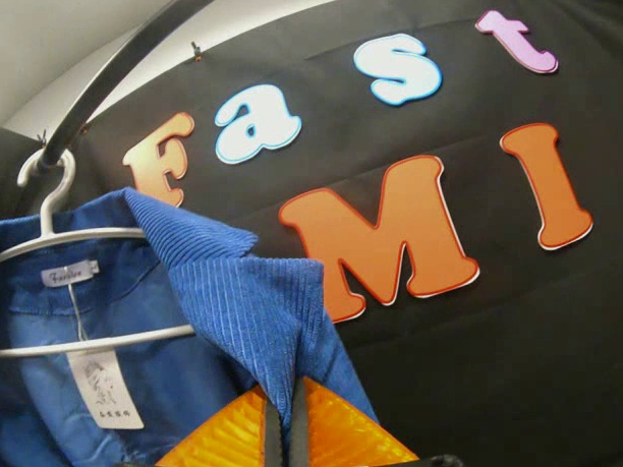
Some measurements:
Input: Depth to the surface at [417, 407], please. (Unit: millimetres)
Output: 651 millimetres
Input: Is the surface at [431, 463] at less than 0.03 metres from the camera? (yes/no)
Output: no
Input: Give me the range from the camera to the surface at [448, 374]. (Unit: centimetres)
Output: 63.9 centimetres
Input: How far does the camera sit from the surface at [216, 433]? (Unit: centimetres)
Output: 8.7 centimetres
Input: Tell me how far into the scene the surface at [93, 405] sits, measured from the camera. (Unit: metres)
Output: 0.187 metres
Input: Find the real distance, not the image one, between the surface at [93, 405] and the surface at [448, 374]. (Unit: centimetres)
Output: 69.8 centimetres
